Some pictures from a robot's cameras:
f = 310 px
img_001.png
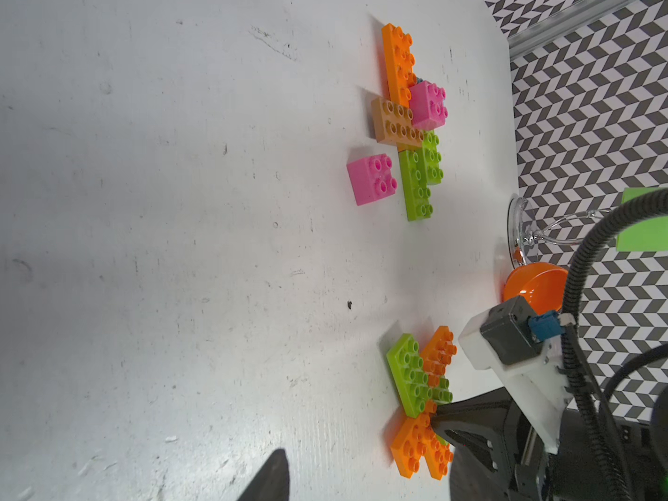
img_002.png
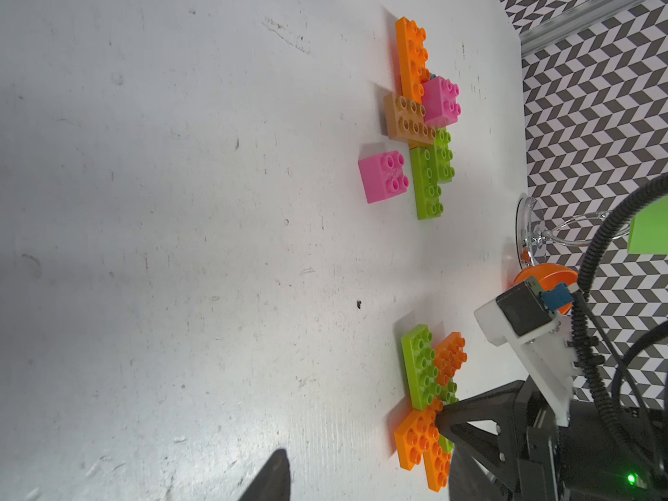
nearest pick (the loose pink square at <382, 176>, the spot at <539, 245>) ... the loose pink square at <382, 176>
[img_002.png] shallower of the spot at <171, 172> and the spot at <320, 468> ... the spot at <171, 172>
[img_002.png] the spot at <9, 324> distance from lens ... 11 cm
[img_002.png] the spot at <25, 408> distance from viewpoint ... 11 cm
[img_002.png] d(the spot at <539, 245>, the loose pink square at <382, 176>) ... 49 cm
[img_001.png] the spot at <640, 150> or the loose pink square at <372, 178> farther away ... the spot at <640, 150>
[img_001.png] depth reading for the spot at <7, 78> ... 13 cm
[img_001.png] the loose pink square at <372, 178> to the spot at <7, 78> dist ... 19 cm
